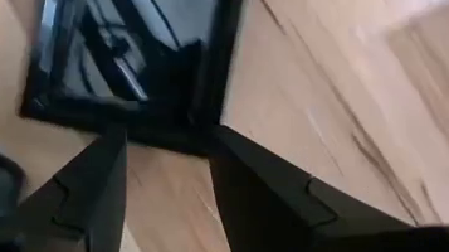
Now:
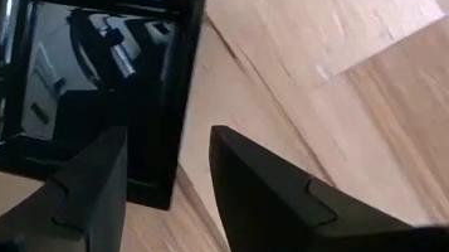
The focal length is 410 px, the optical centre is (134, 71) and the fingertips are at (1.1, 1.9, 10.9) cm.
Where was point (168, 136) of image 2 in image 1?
[210, 95]
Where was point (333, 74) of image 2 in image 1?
[373, 36]
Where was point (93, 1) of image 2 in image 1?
out of view
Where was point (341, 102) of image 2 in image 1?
[380, 63]
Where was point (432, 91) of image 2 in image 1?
out of view
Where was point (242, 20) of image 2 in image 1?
out of view
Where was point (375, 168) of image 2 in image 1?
[413, 125]
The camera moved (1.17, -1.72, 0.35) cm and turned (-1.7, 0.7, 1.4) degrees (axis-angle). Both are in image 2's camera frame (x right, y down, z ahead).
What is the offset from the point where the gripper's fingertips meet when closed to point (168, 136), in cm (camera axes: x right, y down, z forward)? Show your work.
Match in image 1: (210, 95)
Lens distortion: small
Corrected for the turn = (210, 95) rotated by (1.7, -0.7, -1.4) degrees = (205, 81)
Parallax in y = 81 - 136 = -55 px
Pixels from centre = 81 - 71 = 10 px
Depth = (focal length × move down - pixels from centre × move ahead) / parallax = (410 × (-1.72) - 10 × 0.35) / (-55) = (-705.2 - 3.5) / (-55) = -708.7 / (-55) = 12.9 cm
Right of the camera = (x - centre x) × depth / focal length = (168 - 134) × 12.9 / 410 = 1.1 cm
Down from the camera = (y - centre y) × depth / focal length = (136 - 71) × 12.9 / 410 = 2.0 cm
From the fingertips = (right, down, depth) - fingertips = (1.1, 2.0, 12.9) - (1.1, 1.9, 10.9) = (0.0, 0.1, 2.0) cm
Would the fingertips close on that exact spot? no
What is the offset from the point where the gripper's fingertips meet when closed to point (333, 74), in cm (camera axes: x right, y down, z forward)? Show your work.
Match in image 1: (373, 36)
Lens distortion: small
Corrected for the turn = (373, 36) rotated by (1.7, -0.7, -1.4) degrees = (366, 18)
Parallax in y = 18 - 74 = -56 px
Pixels from centre = 18 - 71 = -53 px
Depth = (focal length × move down - pixels from centre × move ahead) / parallax = (410 × (-1.72) - (-53) × 0.35) / (-56) = (-705.2 - (-18.55)) / (-56) = -686.65 / (-56) = 12.3 cm
Right of the camera = (x - centre x) × depth / focal length = (333 - 134) × 12.3 / 410 = 6.0 cm
Down from the camera = (y - centre y) × depth / focal length = (74 - 71) × 12.3 / 410 = 0.1 cm
From the fingertips = (right, down, depth) - fingertips = (6.0, 0.1, 12.3) - (1.1, 1.9, 10.9) = (4.9, -1.8, 1.4) cm
Would the fingertips close on that exact spot? no
